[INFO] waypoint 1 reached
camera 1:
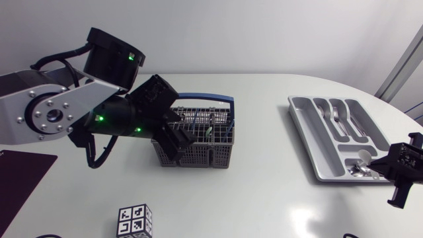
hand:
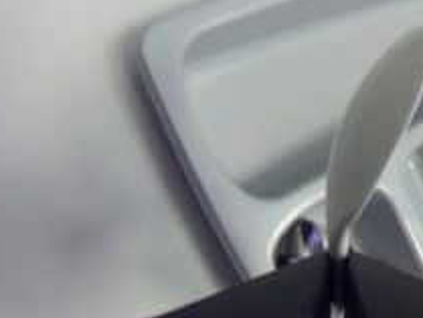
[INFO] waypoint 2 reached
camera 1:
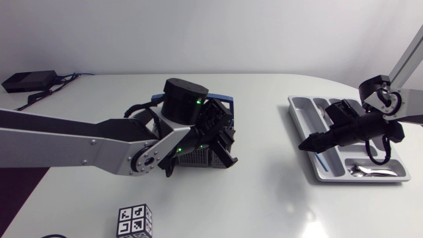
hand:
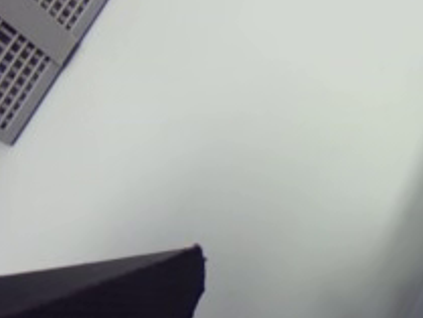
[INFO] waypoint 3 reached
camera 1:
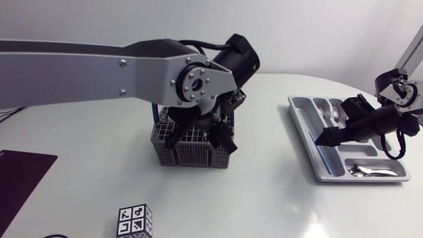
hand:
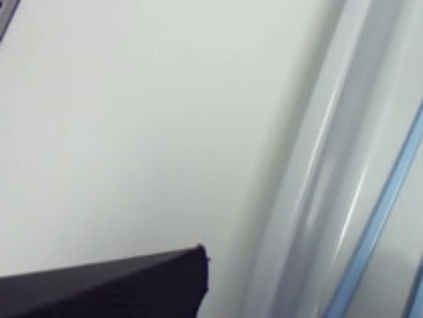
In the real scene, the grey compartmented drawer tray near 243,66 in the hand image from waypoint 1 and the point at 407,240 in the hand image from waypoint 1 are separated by 4.3 inches, point to point.
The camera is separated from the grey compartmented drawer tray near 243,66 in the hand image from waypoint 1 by 8.6 inches.
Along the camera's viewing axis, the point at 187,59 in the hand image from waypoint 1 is 7.6 inches out.
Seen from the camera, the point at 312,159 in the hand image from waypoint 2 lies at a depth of 7.7 inches.
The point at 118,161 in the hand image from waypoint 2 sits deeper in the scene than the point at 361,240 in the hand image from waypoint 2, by 2.6 inches.
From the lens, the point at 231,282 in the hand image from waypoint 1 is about 7.9 inches away.
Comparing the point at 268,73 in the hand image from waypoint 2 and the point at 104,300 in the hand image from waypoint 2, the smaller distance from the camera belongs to the point at 104,300 in the hand image from waypoint 2.
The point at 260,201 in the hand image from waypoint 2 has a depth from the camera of 7.9 inches.
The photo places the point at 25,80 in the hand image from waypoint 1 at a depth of 7.6 inches.
